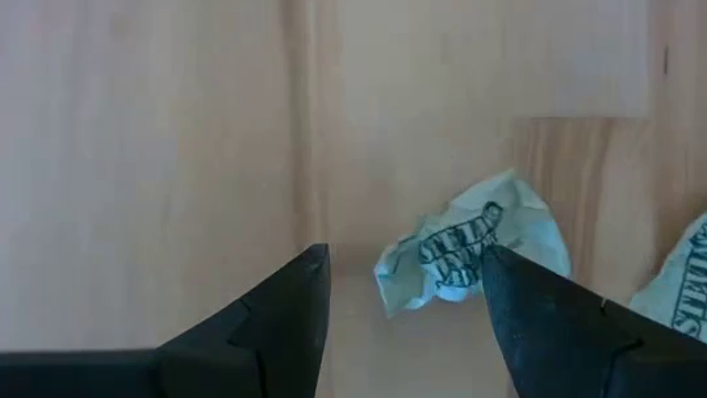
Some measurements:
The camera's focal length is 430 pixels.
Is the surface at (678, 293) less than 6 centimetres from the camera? no
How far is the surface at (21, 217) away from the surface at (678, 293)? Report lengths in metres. about 0.173 metres
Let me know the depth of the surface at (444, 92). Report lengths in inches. about 4.4 inches
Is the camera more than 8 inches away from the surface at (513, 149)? no
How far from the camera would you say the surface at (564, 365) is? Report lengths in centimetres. about 7.0 centimetres
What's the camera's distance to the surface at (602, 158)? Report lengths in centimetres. about 11.4 centimetres
